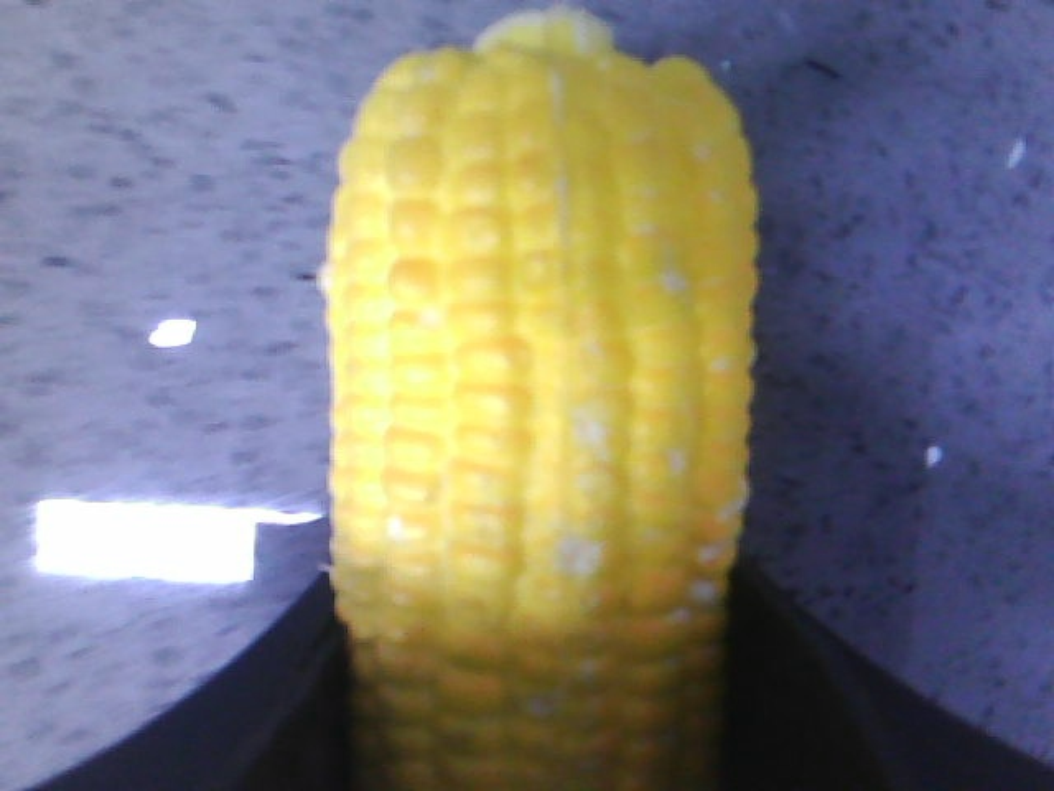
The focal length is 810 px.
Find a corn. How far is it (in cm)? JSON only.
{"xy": [544, 243], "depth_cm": 7.8}
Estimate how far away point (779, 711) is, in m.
0.071
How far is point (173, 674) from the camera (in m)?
0.138
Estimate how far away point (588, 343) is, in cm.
7.8
